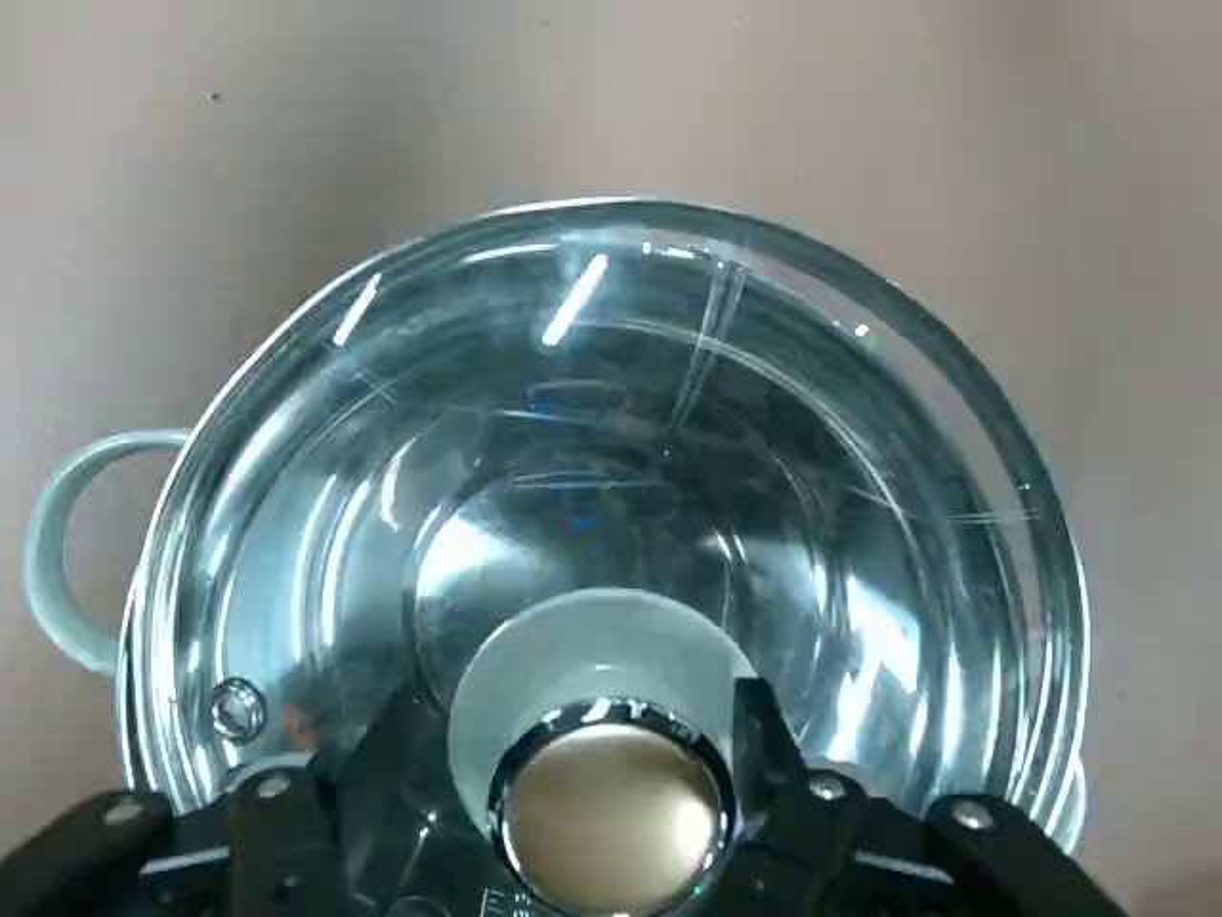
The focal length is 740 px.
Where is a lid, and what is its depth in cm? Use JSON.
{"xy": [676, 402], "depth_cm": 20.5}
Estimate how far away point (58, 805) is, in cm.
31.7
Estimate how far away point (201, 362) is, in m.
0.311
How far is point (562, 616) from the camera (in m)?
0.158
